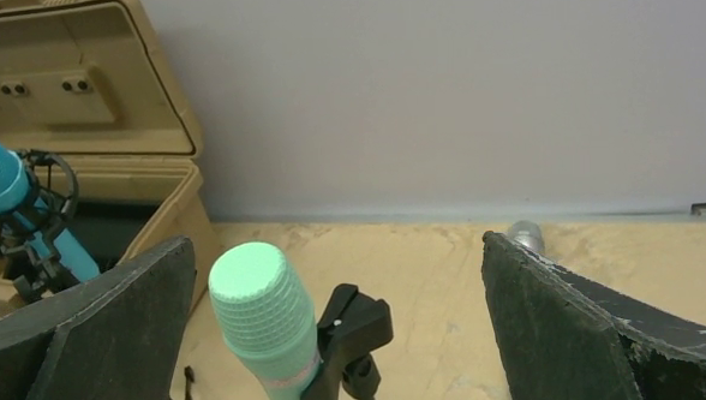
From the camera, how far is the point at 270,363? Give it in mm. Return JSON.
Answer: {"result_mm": 246}
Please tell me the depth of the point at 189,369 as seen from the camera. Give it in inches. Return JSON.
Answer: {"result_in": 25.5}
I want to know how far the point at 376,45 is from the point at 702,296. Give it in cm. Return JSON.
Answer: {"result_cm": 47.3}
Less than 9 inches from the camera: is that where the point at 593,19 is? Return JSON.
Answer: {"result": false}
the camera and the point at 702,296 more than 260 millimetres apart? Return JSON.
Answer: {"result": true}
